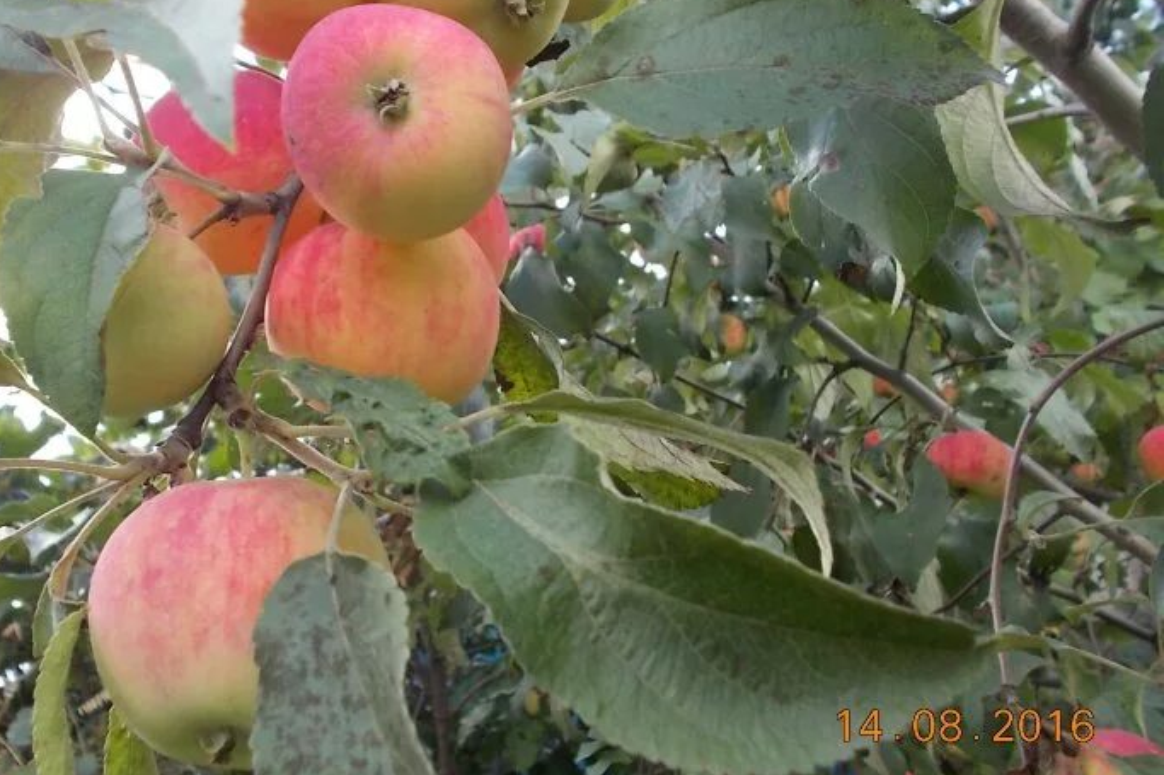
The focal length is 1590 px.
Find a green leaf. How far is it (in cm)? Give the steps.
Pixel: (675, 617)
Edges: (420, 510), (946, 699)
Apparent size = √((946 - 420)² + (699 - 510)²) = 559 px
True size ≈ 8.1 cm
Depth = focal length · true size / apparent size = 1590 · 8.1 / 559 = 23.0 cm
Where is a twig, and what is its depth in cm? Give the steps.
Pixel: (237, 344)
Edges: (172, 470), (299, 181)
Apparent size = √((299 - 172)² + (470 - 181)²) = 316 px
True size ≈ 5.7 cm
Depth = focal length · true size / apparent size = 1590 · 5.7 / 316 = 28.7 cm
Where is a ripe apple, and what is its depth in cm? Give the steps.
Pixel: (201, 603)
Edges: (137, 733), (273, 477)
Apparent size = √((273 - 137)² + (733 - 477)²) = 290 px
True size ≈ 4.9 cm
Depth = focal length · true size / apparent size = 1590 · 4.9 / 290 = 26.9 cm
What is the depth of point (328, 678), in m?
0.238
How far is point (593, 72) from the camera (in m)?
0.306
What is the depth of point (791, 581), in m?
0.225
